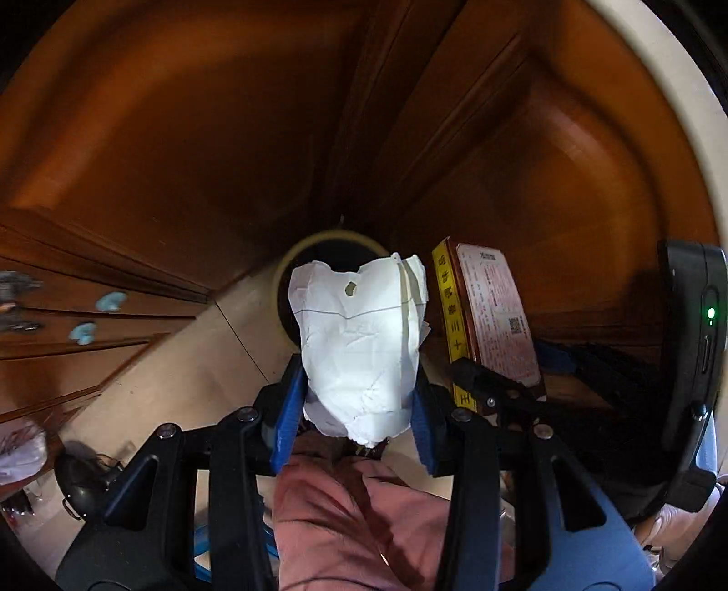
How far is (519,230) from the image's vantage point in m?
0.23

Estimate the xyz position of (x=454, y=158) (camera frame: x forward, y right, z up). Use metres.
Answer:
(0.250, 0.098, 0.130)

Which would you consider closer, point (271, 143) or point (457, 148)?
point (271, 143)

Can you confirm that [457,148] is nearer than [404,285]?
No

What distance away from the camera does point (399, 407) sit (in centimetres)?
9.5

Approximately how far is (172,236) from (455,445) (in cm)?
25.9

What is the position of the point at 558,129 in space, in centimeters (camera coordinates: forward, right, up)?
(13.5, 13.9, 11.0)

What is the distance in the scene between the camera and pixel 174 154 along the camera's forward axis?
127 mm

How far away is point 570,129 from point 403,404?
19.8 cm

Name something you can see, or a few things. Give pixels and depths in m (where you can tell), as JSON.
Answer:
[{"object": "paper", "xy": [359, 336], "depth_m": 0.103}, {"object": "wooden cabinets", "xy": [181, 136], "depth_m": 0.118}, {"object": "pale counter", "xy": [673, 91]}, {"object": "tan floor", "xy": [173, 363], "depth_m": 0.610}, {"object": "bin", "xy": [314, 242]}]

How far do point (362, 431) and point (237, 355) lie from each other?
2.135ft

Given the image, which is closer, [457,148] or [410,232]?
[457,148]

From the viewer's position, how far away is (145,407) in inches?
22.40

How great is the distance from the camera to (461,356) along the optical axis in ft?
0.54

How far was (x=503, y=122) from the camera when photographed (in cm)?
17.2

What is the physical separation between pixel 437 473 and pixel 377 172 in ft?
1.26

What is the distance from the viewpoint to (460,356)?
166 mm

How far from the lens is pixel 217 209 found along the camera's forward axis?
0.23 metres
